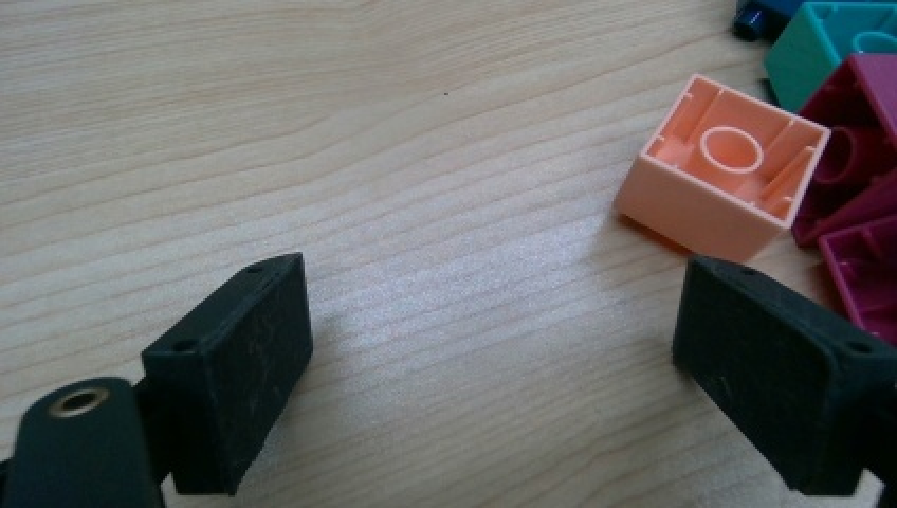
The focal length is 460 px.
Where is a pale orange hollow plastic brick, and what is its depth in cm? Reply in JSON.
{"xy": [718, 178], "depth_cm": 9.8}
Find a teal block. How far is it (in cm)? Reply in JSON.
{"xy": [832, 30], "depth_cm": 12.4}
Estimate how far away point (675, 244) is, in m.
0.114
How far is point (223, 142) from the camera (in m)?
0.129
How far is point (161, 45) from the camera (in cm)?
14.9
